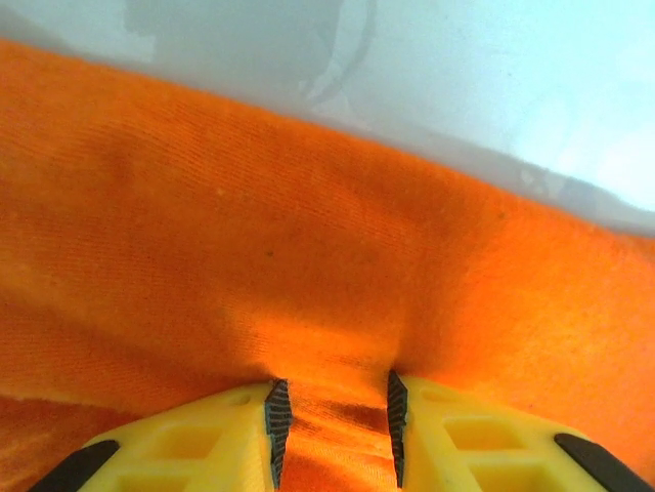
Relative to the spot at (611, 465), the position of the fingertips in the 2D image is higher.
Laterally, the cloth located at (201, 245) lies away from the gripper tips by 0.025m left.
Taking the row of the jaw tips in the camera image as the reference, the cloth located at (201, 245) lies above it.
